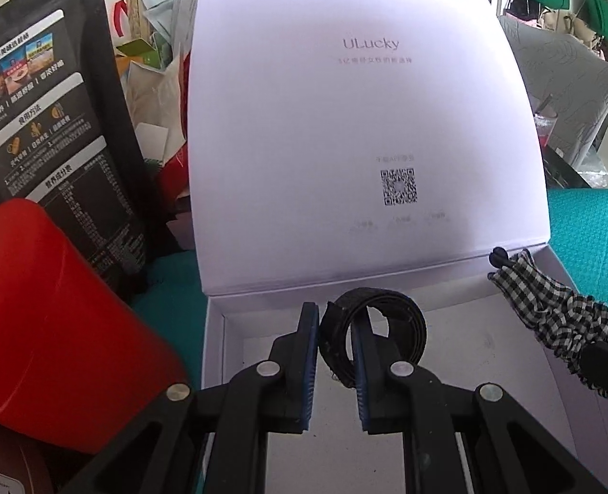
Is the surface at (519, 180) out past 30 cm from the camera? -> no
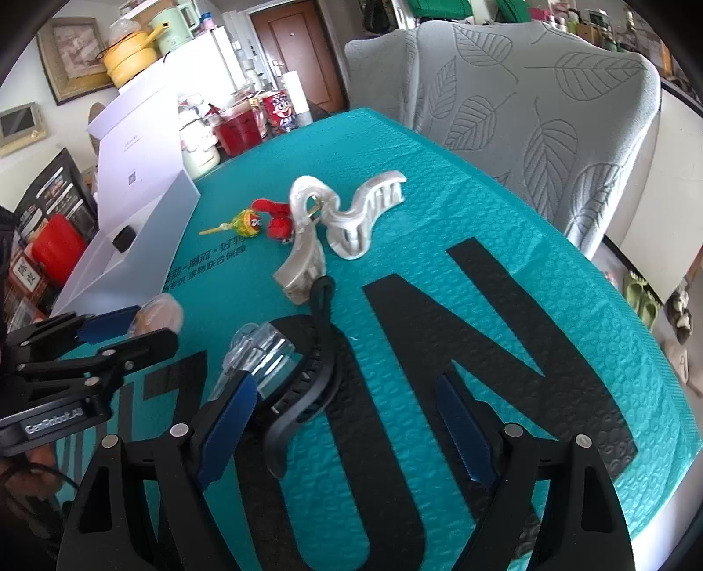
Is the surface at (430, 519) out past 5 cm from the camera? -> yes
